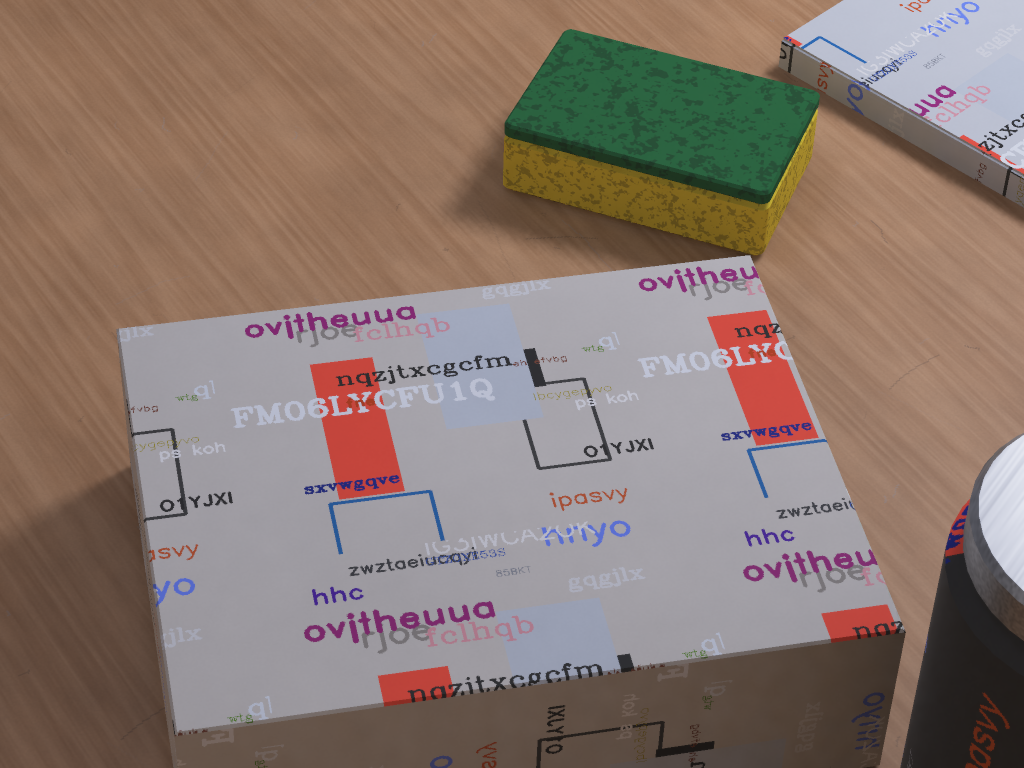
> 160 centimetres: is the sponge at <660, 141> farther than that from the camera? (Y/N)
N
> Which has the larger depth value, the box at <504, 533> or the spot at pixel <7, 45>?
the spot at pixel <7, 45>
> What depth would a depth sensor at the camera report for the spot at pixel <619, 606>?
about 74.0 centimetres
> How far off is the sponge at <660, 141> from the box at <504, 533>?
about 23.2 centimetres
